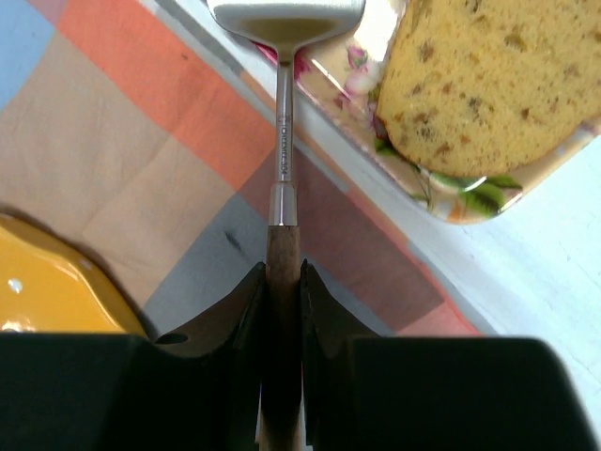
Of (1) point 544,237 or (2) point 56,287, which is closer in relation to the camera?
(1) point 544,237

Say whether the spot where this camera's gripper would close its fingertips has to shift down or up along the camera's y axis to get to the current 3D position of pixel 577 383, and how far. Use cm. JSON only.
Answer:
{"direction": "down", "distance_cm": 6.1}

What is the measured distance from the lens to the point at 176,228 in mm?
173

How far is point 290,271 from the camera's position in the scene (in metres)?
0.120

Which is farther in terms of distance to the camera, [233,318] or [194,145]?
[194,145]

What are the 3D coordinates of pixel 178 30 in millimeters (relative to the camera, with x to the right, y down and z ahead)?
(-49, -81, 148)

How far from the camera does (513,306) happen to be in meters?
0.175

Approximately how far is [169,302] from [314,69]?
129mm

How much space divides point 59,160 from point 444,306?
19.0 cm

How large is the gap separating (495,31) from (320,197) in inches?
3.36

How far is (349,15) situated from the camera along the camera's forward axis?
0.133 m

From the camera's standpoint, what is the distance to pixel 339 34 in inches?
5.41

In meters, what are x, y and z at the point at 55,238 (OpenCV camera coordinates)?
(-0.122, 0.004, 0.181)

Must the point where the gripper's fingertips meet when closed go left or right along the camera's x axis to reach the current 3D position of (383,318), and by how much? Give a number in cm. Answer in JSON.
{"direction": "right", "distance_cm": 4.6}

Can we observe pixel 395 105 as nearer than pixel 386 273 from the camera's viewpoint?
Yes

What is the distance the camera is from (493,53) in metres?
0.119

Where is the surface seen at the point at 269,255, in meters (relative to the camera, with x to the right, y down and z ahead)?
(-0.011, 0.008, 0.123)

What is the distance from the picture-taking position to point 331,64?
14.6 centimetres

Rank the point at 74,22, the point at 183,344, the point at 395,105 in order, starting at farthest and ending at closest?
1. the point at 74,22
2. the point at 395,105
3. the point at 183,344

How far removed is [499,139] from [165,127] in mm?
133

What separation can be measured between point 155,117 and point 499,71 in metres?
0.135

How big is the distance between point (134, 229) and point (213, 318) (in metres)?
0.106

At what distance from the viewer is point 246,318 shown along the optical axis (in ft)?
0.293

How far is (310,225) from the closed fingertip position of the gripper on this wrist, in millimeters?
26

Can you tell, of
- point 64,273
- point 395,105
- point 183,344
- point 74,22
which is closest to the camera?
point 183,344

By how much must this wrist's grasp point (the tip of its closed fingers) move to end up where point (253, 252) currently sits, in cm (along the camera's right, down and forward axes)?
(-1.6, -0.7, 2.5)

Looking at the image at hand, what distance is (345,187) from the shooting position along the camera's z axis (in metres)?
0.159
